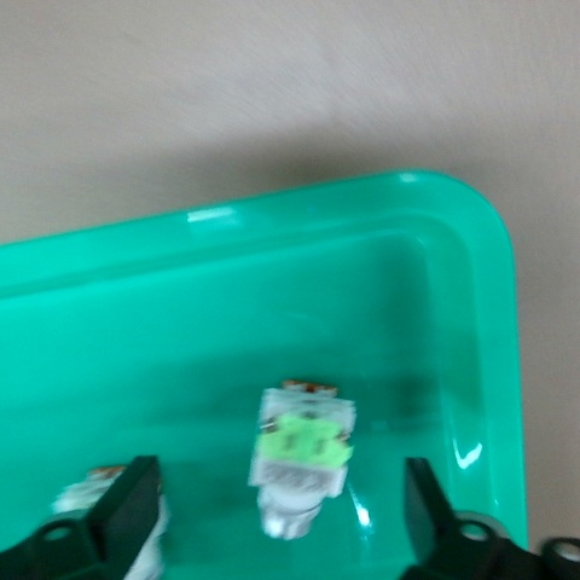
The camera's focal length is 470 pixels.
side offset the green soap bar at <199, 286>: No green soap bar in this image.
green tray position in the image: <491, 254>
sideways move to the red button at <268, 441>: No red button in this image.
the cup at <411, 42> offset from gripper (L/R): No cup in view.
